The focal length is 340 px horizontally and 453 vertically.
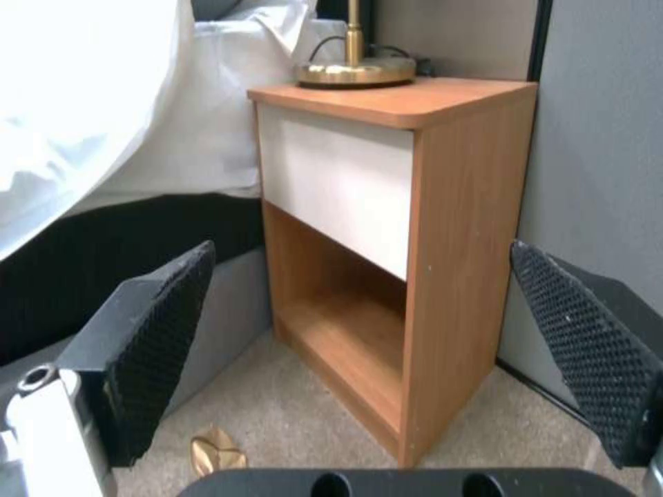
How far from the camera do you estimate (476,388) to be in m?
0.696

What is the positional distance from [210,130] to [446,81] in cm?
43.9

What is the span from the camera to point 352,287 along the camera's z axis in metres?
0.867

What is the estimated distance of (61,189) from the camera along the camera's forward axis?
44.2 centimetres

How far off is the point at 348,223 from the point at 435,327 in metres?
0.178

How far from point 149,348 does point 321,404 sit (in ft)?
2.111

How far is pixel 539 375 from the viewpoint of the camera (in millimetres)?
673

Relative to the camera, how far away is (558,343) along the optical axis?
0.095 meters

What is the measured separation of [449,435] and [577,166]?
16.21 inches

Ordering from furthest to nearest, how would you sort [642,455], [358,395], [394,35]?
[394,35], [358,395], [642,455]

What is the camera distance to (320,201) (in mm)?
564

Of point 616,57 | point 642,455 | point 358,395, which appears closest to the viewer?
point 642,455

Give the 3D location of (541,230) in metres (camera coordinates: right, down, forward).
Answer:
(0.377, -0.022, 0.604)

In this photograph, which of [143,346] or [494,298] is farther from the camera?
[494,298]

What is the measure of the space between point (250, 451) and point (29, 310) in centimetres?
39.2

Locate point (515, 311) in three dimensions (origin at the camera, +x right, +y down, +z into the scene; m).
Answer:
(0.372, 0.098, 0.682)

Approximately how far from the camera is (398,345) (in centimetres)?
70.3

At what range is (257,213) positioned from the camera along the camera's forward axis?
0.749m

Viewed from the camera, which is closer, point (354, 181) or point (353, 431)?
point (354, 181)

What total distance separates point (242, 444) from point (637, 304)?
0.653m

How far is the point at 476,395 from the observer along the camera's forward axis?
692 millimetres

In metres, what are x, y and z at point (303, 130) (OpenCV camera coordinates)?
(-0.048, -0.144, 0.554)
